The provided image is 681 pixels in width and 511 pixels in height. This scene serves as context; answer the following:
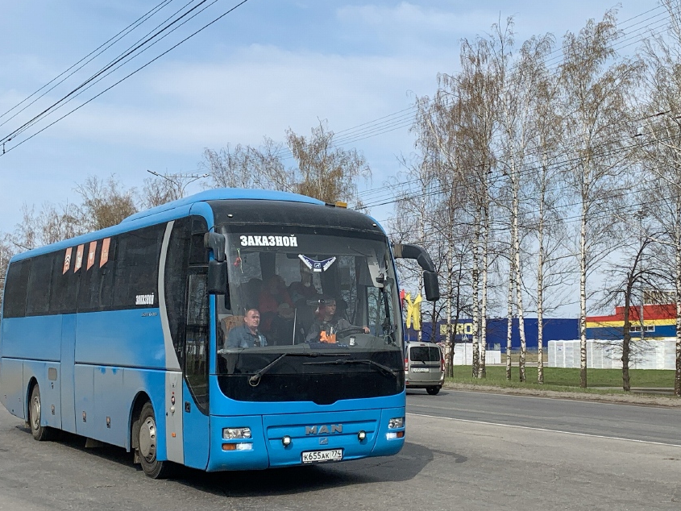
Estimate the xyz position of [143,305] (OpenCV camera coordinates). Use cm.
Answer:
(-235, 59, 1046)

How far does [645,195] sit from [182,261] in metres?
29.0

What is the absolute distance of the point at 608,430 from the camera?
642 inches

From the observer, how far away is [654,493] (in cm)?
925

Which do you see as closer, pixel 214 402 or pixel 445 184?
pixel 214 402

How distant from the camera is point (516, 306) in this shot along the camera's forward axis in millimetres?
42387

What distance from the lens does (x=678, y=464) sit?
11449 mm

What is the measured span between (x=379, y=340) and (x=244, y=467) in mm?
2061

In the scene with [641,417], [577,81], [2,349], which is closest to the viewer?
[2,349]

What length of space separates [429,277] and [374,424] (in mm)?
1778

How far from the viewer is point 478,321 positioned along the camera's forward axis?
139 feet

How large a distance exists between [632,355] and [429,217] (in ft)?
70.0

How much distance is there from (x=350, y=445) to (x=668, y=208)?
28.1m

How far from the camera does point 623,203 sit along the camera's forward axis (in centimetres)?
3694

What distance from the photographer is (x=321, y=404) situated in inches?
368

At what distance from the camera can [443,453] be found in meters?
12.4

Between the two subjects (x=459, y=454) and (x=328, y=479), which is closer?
(x=328, y=479)

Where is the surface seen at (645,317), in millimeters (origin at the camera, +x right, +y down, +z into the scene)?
(23822, 4833, 70375)

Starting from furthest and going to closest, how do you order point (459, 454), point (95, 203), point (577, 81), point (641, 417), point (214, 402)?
point (95, 203), point (577, 81), point (641, 417), point (459, 454), point (214, 402)

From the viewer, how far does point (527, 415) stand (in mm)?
20136

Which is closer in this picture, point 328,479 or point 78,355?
point 328,479

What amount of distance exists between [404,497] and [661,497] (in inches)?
101

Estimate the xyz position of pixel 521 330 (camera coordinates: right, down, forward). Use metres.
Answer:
(7.88, 3.30, 39.09)
